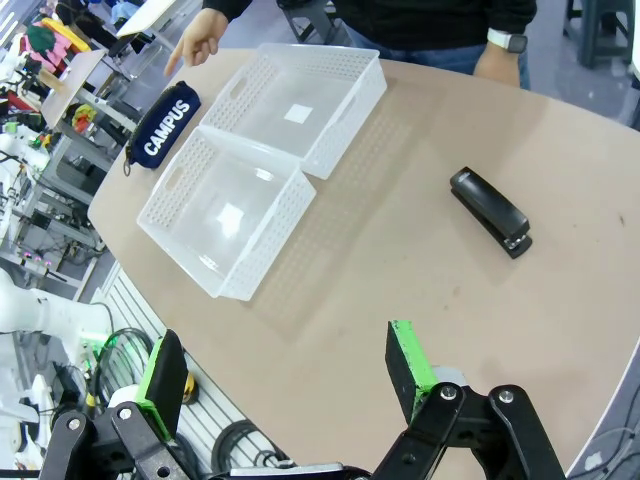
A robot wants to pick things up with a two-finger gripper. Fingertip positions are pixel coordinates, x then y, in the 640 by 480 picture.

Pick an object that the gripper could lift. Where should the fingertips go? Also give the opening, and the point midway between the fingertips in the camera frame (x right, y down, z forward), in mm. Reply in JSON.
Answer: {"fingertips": [[469, 229], [510, 191]], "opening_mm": 68, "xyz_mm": [194, -43, 383]}

